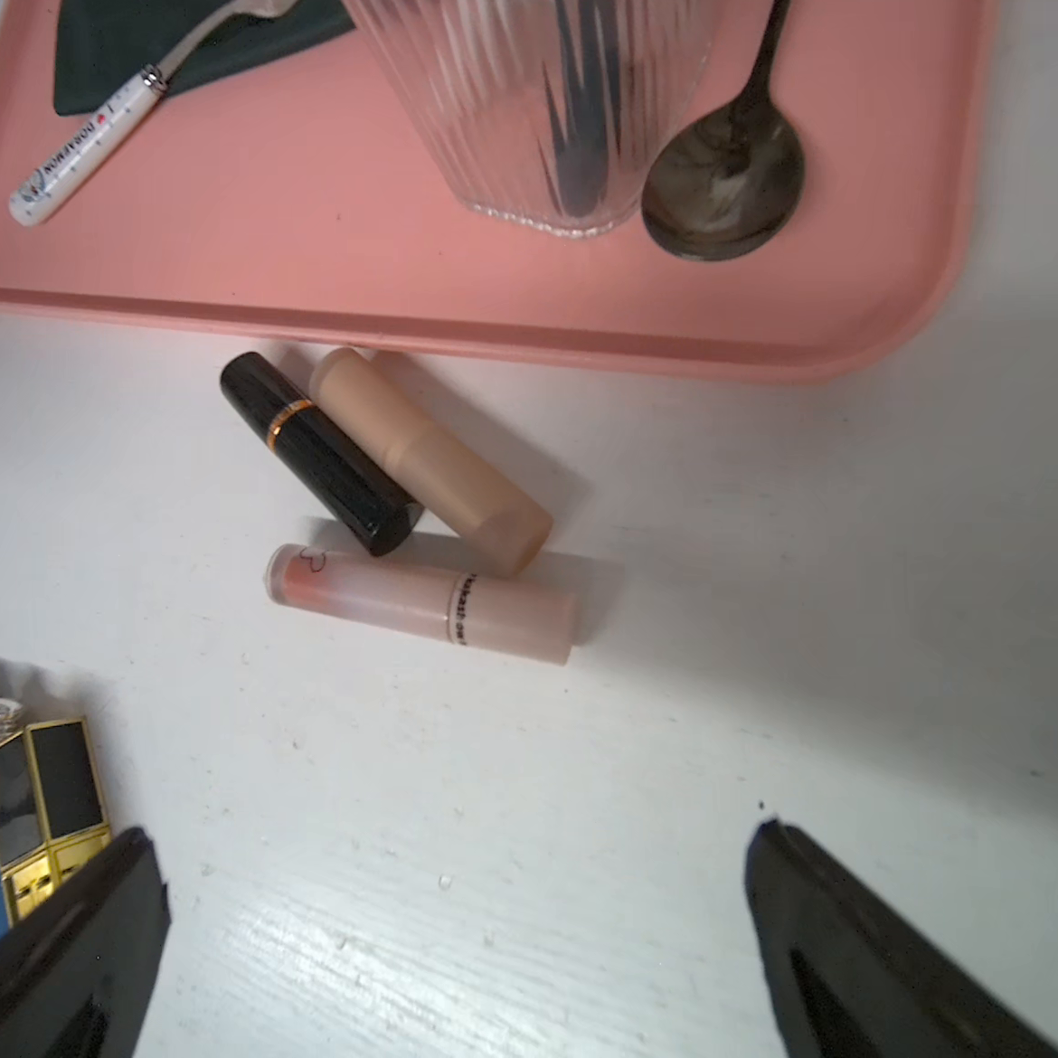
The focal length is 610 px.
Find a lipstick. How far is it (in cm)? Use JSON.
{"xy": [327, 460], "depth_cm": 18.3}
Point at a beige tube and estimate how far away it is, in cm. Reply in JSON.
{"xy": [424, 457], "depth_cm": 17.3}
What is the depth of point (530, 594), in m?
0.16
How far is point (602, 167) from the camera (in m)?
0.16
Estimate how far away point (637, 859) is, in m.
0.15
